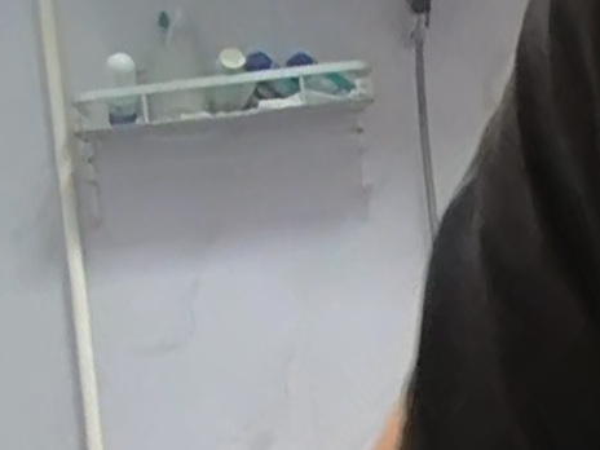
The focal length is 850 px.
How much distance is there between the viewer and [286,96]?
3.578ft

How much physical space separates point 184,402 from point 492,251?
3.118 ft

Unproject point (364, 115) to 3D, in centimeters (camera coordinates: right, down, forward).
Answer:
(8.9, -15.3, 119.2)

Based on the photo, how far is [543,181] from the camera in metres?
0.293

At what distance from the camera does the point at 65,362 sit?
1.515 meters

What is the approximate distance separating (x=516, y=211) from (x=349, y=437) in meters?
1.037

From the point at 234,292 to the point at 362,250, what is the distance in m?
0.203

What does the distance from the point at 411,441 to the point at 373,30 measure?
0.911 metres

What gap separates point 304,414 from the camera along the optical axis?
126.2cm

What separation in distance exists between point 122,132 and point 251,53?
0.192 metres

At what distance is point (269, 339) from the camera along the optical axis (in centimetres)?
122.4

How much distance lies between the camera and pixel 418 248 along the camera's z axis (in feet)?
4.197

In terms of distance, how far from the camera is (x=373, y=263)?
125.7 centimetres

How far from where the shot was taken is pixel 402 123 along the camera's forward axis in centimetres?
123.1

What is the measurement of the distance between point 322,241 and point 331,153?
0.129m

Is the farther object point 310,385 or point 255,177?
point 310,385

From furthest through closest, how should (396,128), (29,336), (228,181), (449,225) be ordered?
(29,336)
(396,128)
(228,181)
(449,225)

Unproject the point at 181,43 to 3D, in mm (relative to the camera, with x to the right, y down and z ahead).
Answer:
(-155, -238, 1105)

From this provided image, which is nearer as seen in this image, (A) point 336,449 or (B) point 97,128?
(B) point 97,128

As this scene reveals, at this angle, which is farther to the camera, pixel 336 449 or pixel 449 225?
pixel 336 449

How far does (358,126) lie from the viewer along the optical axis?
1188mm

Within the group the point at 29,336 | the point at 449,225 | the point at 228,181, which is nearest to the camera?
the point at 449,225

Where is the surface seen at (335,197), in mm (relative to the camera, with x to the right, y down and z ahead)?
(50, -39, 1197)
